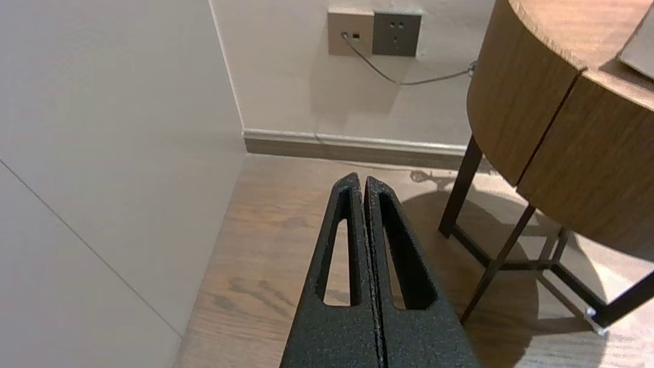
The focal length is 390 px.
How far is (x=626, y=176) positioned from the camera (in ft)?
1.140

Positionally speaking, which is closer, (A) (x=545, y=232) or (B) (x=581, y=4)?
(B) (x=581, y=4)

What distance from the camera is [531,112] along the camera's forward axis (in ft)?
1.301

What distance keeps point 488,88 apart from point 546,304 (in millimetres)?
715

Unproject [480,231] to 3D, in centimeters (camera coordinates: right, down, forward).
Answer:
(44.7, 13.8, 113.4)

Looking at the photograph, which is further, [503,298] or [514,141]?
[503,298]

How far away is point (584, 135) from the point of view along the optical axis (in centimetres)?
35.6

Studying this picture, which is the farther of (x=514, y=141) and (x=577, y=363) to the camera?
(x=577, y=363)

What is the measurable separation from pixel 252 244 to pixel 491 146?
741 millimetres

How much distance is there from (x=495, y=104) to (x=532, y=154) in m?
0.071

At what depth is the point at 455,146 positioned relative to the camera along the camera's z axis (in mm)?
1231

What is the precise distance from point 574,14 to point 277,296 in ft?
2.627

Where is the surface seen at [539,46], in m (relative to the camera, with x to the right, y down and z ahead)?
(0.195, -0.126, 0.362)

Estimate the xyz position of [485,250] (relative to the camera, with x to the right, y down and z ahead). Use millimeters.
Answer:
(440, 184, 1080)

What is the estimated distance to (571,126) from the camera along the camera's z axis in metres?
0.362

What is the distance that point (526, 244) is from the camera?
1.094 m

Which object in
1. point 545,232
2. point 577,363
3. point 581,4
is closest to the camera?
point 581,4

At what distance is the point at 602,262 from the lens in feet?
3.451

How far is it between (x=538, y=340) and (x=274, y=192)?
0.783 meters

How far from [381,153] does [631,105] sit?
0.964 meters

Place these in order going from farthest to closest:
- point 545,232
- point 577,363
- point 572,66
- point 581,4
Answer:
point 545,232, point 577,363, point 581,4, point 572,66

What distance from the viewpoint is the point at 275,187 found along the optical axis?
1.175 m

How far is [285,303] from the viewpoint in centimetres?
94.3
